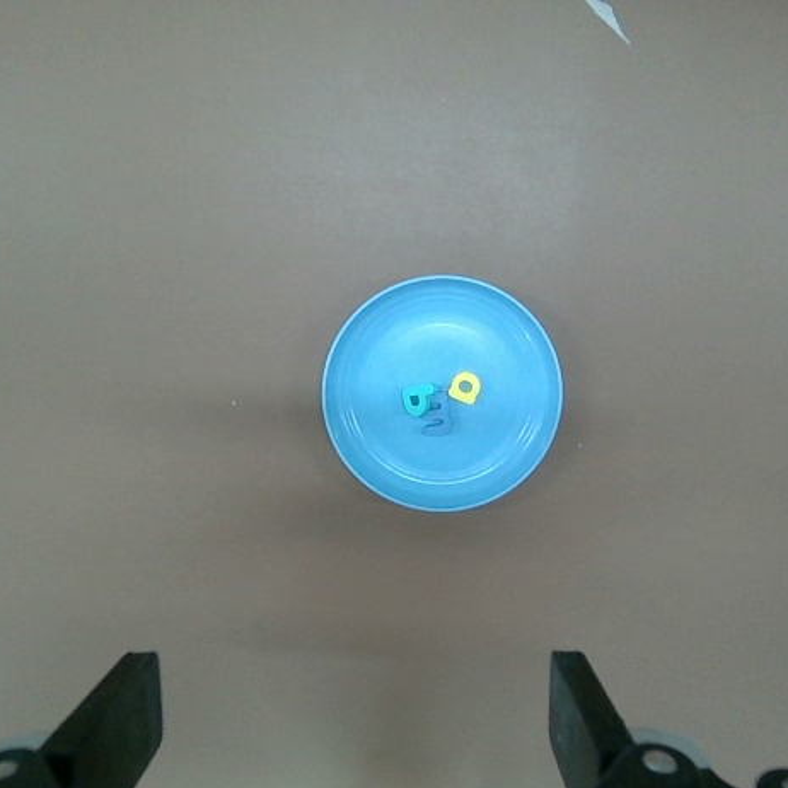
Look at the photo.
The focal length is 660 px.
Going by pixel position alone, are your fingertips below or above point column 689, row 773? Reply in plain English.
In the photo, the fingertips are above point column 689, row 773.
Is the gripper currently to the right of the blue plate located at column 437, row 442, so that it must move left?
no
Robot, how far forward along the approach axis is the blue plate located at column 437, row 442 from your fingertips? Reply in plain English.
The approach depth from the fingertips to the blue plate located at column 437, row 442 is about 41 centimeters.
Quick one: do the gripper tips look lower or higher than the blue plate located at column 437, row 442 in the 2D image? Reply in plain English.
The gripper tips are lower in the 2D image.
